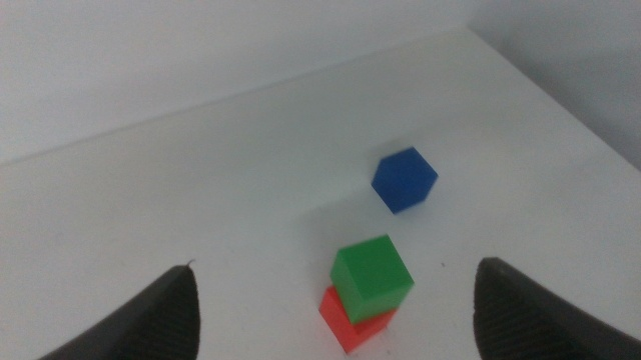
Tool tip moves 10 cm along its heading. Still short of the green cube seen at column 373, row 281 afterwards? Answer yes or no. yes
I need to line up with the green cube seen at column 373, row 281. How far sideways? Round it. right by 4 cm
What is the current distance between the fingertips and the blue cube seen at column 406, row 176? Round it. around 43 cm
